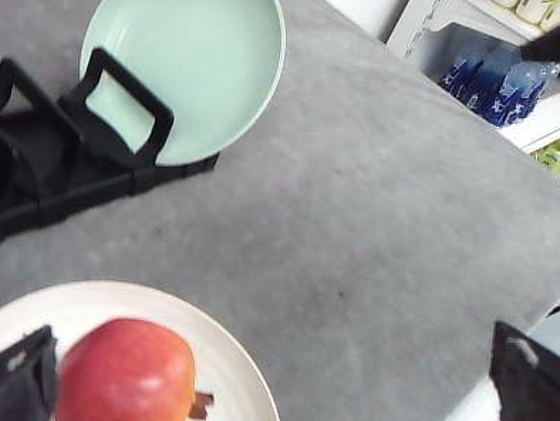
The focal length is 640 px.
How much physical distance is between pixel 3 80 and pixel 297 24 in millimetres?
573

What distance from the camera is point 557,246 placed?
0.792 m

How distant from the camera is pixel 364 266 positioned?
2.021 feet

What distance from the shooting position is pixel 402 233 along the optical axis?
0.680 m

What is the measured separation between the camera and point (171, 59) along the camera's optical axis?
60.4 cm

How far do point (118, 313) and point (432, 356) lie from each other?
0.274 meters

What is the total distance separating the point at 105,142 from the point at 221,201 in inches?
4.61

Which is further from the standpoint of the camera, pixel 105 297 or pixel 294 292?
pixel 294 292

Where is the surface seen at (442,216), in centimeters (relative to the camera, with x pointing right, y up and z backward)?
(18.5, -0.7, -73.7)

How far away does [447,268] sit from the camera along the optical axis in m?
0.667

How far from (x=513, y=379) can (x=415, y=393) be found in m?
0.431

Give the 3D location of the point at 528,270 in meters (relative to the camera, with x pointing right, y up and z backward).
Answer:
(0.275, -0.067, -0.722)

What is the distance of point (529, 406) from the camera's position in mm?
109

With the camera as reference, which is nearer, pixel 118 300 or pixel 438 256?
pixel 118 300

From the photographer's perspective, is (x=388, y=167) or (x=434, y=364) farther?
(x=388, y=167)

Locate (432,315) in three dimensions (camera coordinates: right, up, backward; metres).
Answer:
(0.141, -0.097, -0.603)

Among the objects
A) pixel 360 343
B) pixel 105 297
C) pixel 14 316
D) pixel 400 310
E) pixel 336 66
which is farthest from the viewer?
pixel 336 66

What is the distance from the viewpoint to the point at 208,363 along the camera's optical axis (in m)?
0.451

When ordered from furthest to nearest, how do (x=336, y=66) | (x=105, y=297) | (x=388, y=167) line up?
(x=336, y=66) → (x=388, y=167) → (x=105, y=297)

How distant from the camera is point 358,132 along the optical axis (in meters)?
0.807

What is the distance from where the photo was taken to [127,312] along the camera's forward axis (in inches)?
17.74

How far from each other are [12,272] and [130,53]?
25.4 centimetres

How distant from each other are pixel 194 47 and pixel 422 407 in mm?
373
